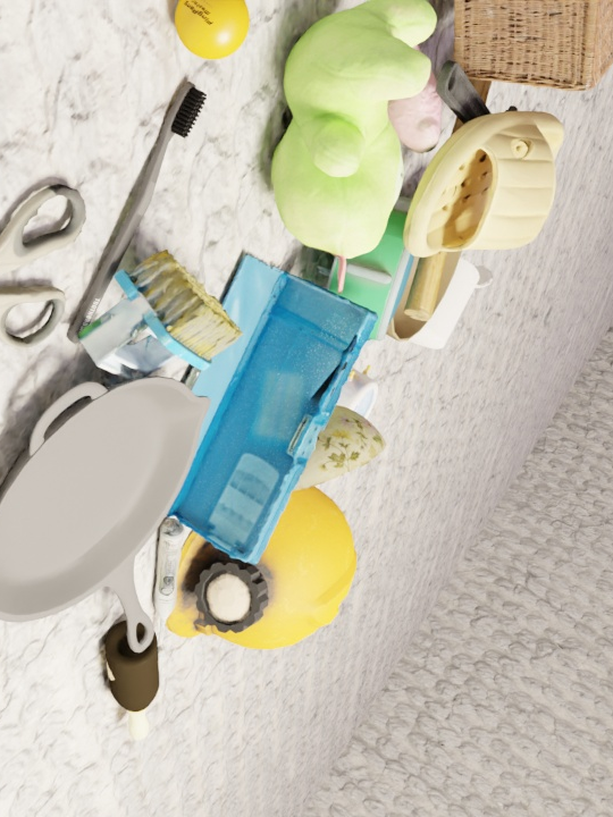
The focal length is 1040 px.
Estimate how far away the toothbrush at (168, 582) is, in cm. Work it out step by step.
Opposite edges: (177, 519), (155, 630)
Physical span across the view: about 10.3 cm
Span in pixels = sqrt((177 - 155)^2 + (630 - 519)^2) = 113 px
Depth = focal length * physical span / span in pixels = 1040 * 10.3 / 113 = 94.8 cm
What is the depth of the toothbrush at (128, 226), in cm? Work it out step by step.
Opposite edges: (194, 85), (73, 342)
Physical span across the view: about 16.7 cm
Span in pixels = sqrt((194 - 73)^2 + (342 - 85)^2) = 284 px
Depth = focal length * physical span / span in pixels = 1040 * 16.7 / 284 = 61.2 cm
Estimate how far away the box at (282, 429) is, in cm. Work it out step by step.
Opposite edges: (312, 282), (191, 528)
Physical span across the view: about 21.6 cm
Span in pixels = sqrt((312 - 191)^2 + (528 - 282)^2) = 274 px
Depth = focal length * physical span / span in pixels = 1040 * 21.6 / 274 = 82.0 cm
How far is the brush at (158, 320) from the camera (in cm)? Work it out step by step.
Opposite edges: (115, 275), (208, 365)
Physical span across the view: about 8.4 cm
Span in pixels = sqrt((208 - 115)^2 + (365 - 275)^2) = 129 px
Depth = focal length * physical span / span in pixels = 1040 * 8.4 / 129 = 67.7 cm
